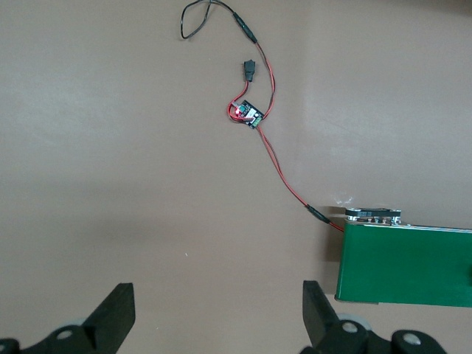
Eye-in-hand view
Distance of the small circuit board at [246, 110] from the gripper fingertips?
43.7 cm
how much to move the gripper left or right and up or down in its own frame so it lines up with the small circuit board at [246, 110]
2.6 cm to the right and 16.2 cm up
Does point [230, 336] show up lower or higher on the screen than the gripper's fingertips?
lower
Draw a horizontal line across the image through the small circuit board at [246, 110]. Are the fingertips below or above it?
below
